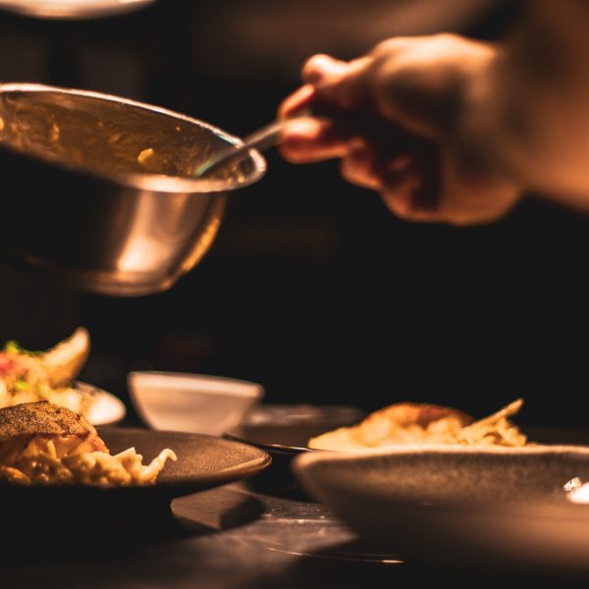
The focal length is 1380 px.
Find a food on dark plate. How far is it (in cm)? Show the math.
Pixel: (423, 428)
Endpoints: (309, 440), (515, 426)
Apparent size = √((515 − 309)² + (440 − 426)²) = 206 px
Physical size ≈ 14.6 cm
Depth = focal length × physical size / apparent size = 1380 × 14.6 / 206 = 97.8 cm
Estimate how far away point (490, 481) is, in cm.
79.8
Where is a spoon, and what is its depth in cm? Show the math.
Pixel: (247, 144)
Endpoints: (194, 175), (310, 111)
Apparent size = √((310 − 194)² + (175 − 111)²) = 132 px
Physical size ≈ 8.2 cm
Depth = focal length × physical size / apparent size = 1380 × 8.2 / 132 = 85.7 cm
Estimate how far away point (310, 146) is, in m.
0.872
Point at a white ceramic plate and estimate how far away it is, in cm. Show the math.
Pixel: (104, 406)
Endpoints: (77, 382), (119, 421)
Apparent size = √((119 − 77)² + (421 − 382)²) = 57 px
Physical size ≈ 4.6 cm
Depth = focal length × physical size / apparent size = 1380 × 4.6 / 57 = 111.4 cm
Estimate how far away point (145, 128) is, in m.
0.872
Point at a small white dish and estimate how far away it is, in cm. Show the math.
Pixel: (191, 401)
Endpoints: (130, 396), (257, 401)
Apparent size = √((257 − 130)² + (401 − 396)²) = 127 px
Physical size ≈ 10.4 cm
Depth = focal length × physical size / apparent size = 1380 × 10.4 / 127 = 113.0 cm
